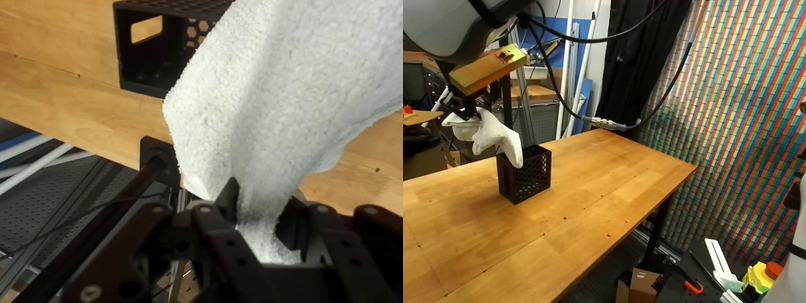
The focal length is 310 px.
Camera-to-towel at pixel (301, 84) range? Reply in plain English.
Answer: 133 mm from the camera.
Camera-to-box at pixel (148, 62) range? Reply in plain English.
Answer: 330 mm from the camera.
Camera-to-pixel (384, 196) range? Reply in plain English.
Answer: 404 mm from the camera.
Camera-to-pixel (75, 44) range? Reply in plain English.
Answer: 467 mm from the camera.
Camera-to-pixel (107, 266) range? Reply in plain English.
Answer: 87 mm from the camera.
